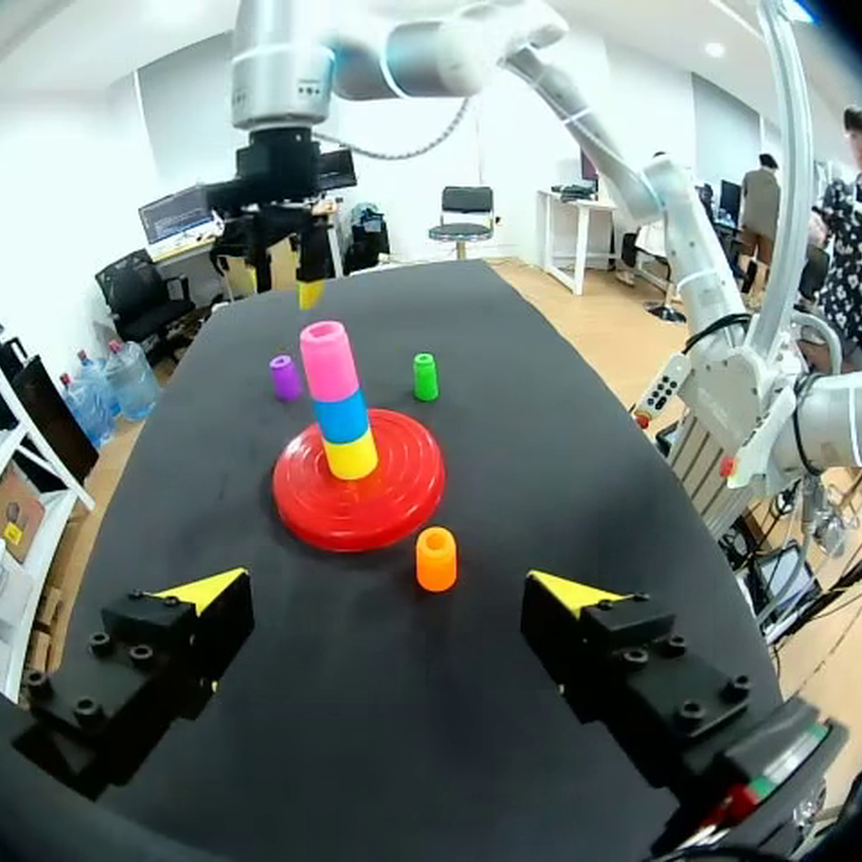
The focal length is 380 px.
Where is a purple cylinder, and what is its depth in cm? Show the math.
Position in the image: (286, 378)
Edge pixels: (279, 355), (292, 400)
Size in the image = √((292 - 279)² + (400 - 355)²) = 47 px
True size ≈ 6.5 cm
Distance from the camera = focal length × true size / size in the image = 380 × 6.5 / 47 = 52.6 cm
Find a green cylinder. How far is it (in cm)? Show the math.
Position in the image: (424, 378)
Edge pixels: (426, 352), (426, 401)
Size in the image = 401 - 352 = 49 px
True size ≈ 6.0 cm
Distance from the camera = focal length × true size / size in the image = 380 × 6.0 / 49 = 46.5 cm
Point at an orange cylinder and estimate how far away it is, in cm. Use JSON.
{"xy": [435, 561], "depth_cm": 25.8}
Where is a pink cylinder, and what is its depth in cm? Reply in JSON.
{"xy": [325, 356], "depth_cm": 27.5}
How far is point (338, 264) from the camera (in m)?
2.733
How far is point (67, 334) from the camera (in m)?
1.686
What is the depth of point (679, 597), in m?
0.232
